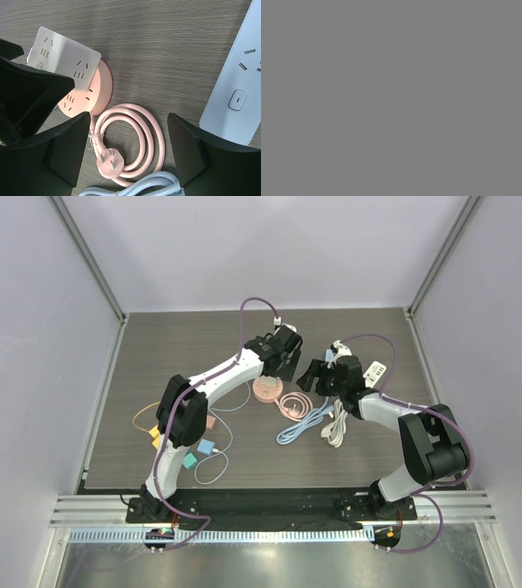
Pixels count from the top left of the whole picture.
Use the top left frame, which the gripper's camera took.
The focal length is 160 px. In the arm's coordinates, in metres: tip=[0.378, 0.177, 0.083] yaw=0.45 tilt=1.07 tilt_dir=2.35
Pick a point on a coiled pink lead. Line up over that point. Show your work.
Coiled pink lead: at (126, 107)
Where the gripper would land: (153, 116)
Offset right in the image ≈ -0.038 m
Offset up in the image ≈ 0.013 m
Image right, in the arm's axes = (cos(yaw), sin(yaw)) = (cos(0.45), sin(0.45)) = (0.900, 0.435)
Image up, in the arm's axes = (-sin(yaw), cos(yaw)) = (-0.435, 0.900)
Move = offset right * image right + offset up * image up = -0.038 * (0.900, 0.435) + 0.013 * (-0.435, 0.900) = (-0.040, -0.005) m
Target = tip + move = (0.378, 0.177) + (-0.040, -0.005) = (0.338, 0.172) m
Distance to move = sqrt((-0.040)^2 + (-0.005)^2) = 0.040 m
Already lined up (within 0.02 m)? 0.040 >= 0.02, so no
